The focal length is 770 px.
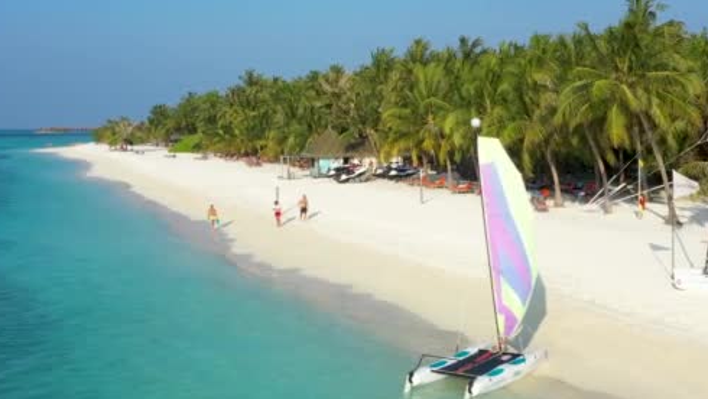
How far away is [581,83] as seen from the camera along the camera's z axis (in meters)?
28.5

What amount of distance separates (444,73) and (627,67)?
19515mm

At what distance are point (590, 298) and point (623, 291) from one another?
2.82 ft

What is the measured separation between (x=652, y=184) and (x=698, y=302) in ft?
78.6

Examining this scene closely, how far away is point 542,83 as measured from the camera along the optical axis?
34.2 m

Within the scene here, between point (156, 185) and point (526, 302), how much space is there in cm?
5006

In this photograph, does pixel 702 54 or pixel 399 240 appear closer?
pixel 399 240

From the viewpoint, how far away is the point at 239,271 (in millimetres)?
25226

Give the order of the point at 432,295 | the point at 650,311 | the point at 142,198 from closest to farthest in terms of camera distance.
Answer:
the point at 650,311, the point at 432,295, the point at 142,198

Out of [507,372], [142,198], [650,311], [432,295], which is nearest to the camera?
[507,372]

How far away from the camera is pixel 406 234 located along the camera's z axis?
28008mm

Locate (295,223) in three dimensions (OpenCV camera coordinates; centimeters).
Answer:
(-255, 104, 3370)

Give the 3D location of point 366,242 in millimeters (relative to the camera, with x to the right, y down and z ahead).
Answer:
(443, 1535, 27802)

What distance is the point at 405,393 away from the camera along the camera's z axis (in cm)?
1360

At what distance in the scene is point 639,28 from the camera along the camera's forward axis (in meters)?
28.0

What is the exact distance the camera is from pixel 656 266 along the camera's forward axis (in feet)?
66.1

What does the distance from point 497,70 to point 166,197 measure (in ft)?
77.6

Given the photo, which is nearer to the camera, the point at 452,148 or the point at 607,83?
the point at 607,83

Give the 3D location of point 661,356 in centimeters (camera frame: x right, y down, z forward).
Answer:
(559, 286, 1393)

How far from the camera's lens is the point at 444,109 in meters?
43.8

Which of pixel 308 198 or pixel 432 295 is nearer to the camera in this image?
pixel 432 295

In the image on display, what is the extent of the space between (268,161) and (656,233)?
190ft

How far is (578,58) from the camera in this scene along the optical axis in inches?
1307
